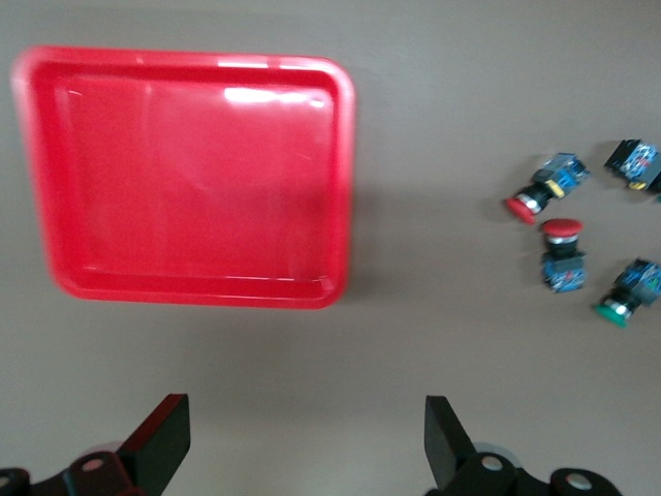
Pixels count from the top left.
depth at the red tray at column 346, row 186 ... 0.419 m
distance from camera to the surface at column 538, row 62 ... 0.407 m
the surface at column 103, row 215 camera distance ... 0.454 m
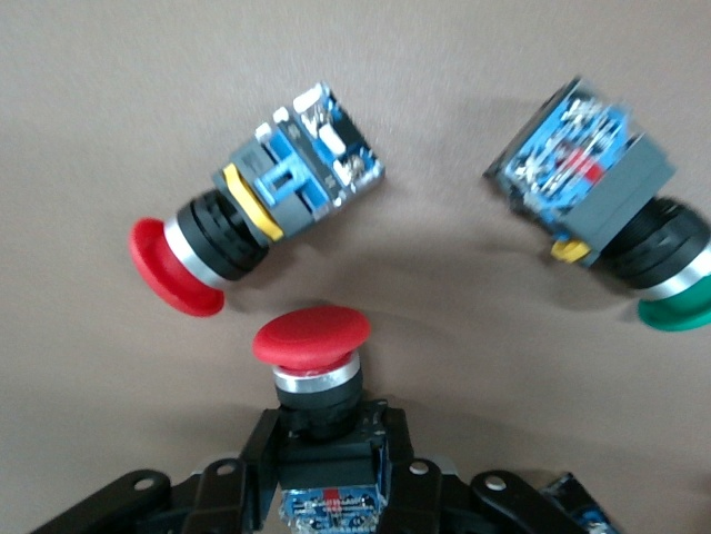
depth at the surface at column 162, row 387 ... 0.172 m
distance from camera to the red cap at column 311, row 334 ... 0.139 m
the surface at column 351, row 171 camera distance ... 0.121 m
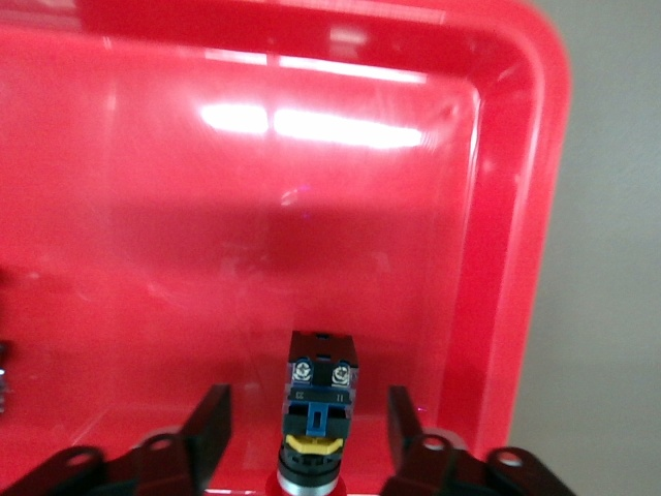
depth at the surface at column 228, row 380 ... 0.196 m
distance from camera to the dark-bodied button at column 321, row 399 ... 0.161 m
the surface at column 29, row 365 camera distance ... 0.188 m
